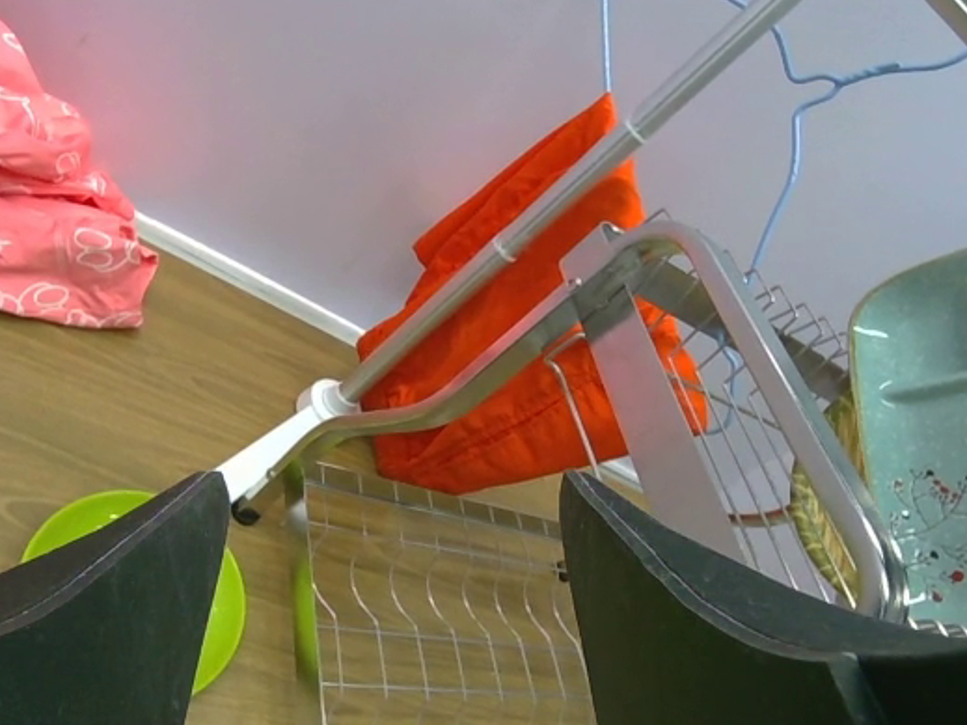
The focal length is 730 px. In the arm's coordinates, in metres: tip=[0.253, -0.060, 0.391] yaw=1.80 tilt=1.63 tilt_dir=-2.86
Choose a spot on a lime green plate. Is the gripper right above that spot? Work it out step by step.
Lime green plate: at (88, 513)
Where the gripper would land: below the image
Offset right in the image ≈ -0.001 m
Offset up in the image ≈ 0.203 m
Image right, in the arm's axes = (cos(yaw), sin(yaw)) = (cos(1.80), sin(1.80)) = (-0.227, 0.974)
Image up, in the arm's axes = (-sin(yaw), cos(yaw)) = (-0.974, -0.227)
Move = offset right × image right + offset up × image up = -0.001 × (-0.227, 0.974) + 0.203 × (-0.974, -0.227) = (-0.197, -0.047) m
Target = tip + move = (0.253, -0.060) + (-0.197, -0.047) = (0.056, -0.107) m
Length of the move = √((-0.197)² + (-0.047)²) = 0.203 m
Lined up (within 0.02 m)? 0.203 ≥ 0.02, so no
